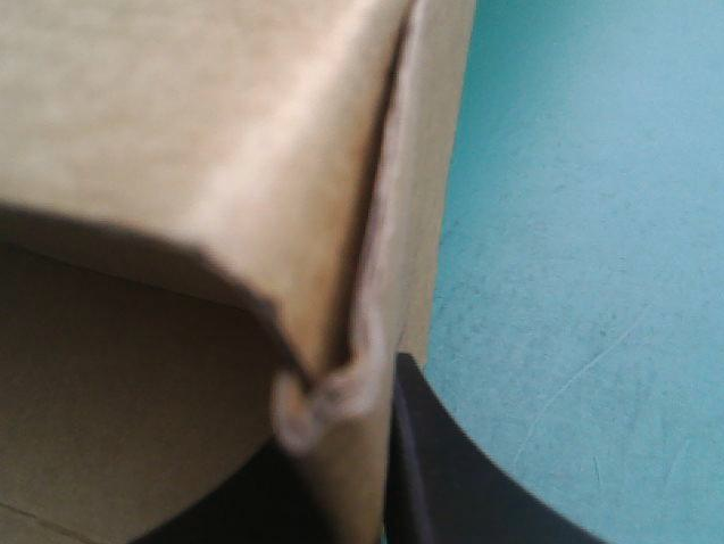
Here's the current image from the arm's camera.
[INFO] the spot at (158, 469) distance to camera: 21 centimetres.
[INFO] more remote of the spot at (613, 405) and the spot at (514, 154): The spot at (514, 154).
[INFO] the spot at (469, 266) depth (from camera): 26 centimetres.
